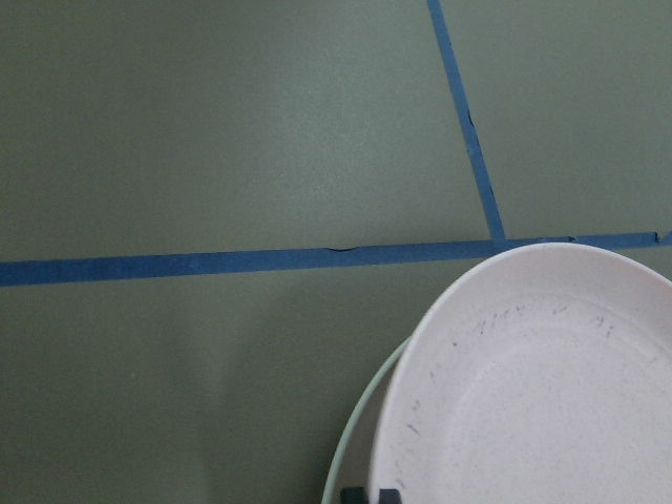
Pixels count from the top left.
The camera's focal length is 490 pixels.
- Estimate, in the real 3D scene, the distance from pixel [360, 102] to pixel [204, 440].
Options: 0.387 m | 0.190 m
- 0.190 m
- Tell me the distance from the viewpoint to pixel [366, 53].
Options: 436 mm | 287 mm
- 287 mm
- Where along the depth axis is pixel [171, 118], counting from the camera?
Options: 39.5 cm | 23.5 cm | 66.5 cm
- 23.5 cm
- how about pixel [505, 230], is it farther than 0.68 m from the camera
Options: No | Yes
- No
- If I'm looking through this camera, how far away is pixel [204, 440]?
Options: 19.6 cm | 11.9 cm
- 19.6 cm
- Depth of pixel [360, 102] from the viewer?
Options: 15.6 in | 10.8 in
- 10.8 in
